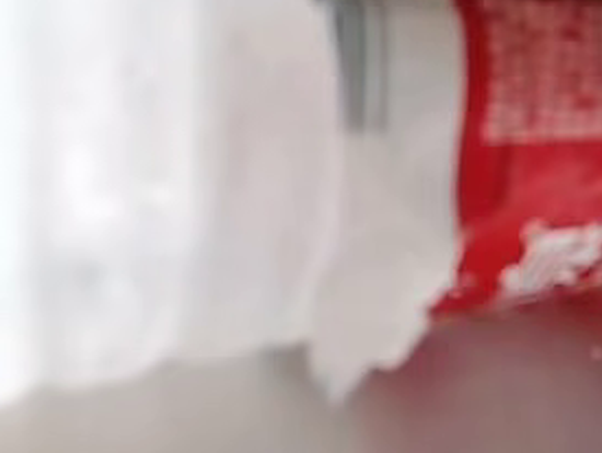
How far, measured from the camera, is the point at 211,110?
0.080 metres

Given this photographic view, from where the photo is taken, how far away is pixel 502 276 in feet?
0.341

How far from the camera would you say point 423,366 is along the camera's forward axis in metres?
0.143

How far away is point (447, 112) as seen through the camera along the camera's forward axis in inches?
3.47

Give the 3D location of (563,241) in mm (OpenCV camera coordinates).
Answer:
(41, 2, 103)

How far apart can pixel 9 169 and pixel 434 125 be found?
0.158 feet

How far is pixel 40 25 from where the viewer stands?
0.077 m

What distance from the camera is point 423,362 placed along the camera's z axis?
14.3 cm

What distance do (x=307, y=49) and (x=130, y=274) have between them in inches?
1.35

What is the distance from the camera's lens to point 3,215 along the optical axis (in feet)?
0.267

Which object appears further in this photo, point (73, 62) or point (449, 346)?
point (449, 346)

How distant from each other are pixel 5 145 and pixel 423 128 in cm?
4.6

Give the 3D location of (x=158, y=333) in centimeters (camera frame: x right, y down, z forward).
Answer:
(-1.8, 1.4, 9.3)

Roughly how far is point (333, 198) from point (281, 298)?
1.8 cm

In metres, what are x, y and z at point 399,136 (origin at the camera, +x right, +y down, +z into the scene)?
(0.012, -0.011, 0.081)

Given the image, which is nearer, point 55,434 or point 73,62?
point 73,62

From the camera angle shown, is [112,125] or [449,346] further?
[449,346]

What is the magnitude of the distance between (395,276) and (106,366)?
0.128ft

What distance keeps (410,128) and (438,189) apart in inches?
0.46

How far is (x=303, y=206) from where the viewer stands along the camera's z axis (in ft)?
0.244

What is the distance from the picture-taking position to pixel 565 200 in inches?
3.89
